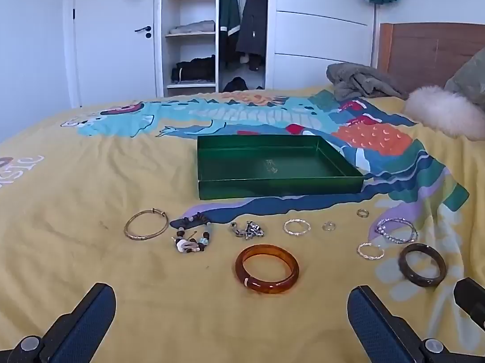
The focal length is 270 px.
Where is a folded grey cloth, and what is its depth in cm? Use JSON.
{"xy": [361, 80], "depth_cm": 91.0}
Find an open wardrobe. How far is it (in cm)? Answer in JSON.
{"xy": [217, 5], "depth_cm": 146.2}
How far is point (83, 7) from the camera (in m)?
1.78
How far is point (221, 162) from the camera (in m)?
0.57
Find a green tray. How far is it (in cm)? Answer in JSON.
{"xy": [279, 184], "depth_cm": 44.9}
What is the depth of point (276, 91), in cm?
135.3
